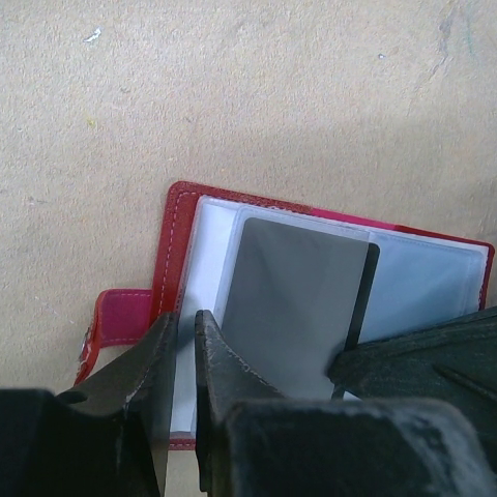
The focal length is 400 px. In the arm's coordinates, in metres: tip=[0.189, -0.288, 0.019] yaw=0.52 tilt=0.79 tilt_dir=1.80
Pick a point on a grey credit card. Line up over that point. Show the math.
Grey credit card: at (300, 282)
Where the gripper would land: (180, 314)
Offset right in the image ≈ 0.047 m
Offset up in the image ≈ 0.012 m
Image right, in the arm's axes = (cos(yaw), sin(yaw)) = (cos(0.52), sin(0.52)) = (0.868, 0.497)
Image up, in the arm's axes = (-sin(yaw), cos(yaw)) = (-0.497, 0.868)
Move = offset right · image right + offset up · image up = 0.047 · (0.868, 0.497) + 0.012 · (-0.497, 0.868) = (0.035, 0.034) m
Target = tip + move = (0.189, -0.288) + (0.035, 0.034) = (0.224, -0.254) m
Length of the move = √(0.035² + 0.034²) = 0.049 m
Lined up before the move (within 0.02 m)? 0.049 ≥ 0.02, so no
